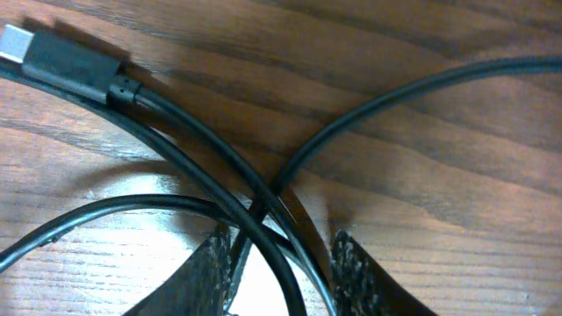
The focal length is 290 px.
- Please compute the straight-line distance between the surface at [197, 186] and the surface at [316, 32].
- approximately 5.8cm
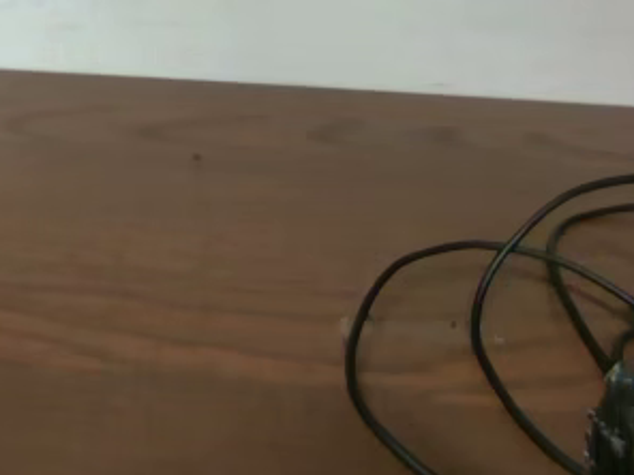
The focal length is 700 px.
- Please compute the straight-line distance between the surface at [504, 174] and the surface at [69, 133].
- approximately 32.0cm
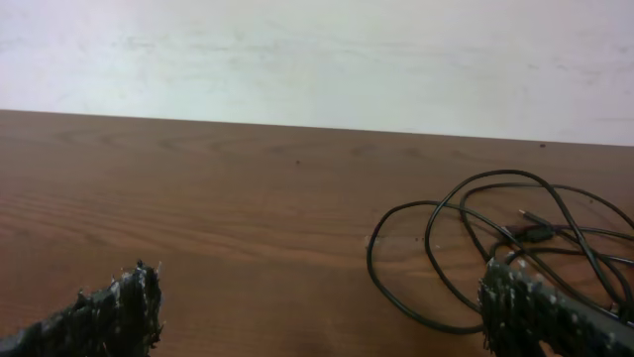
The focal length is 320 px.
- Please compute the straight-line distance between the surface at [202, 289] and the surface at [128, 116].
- approximately 50.5cm
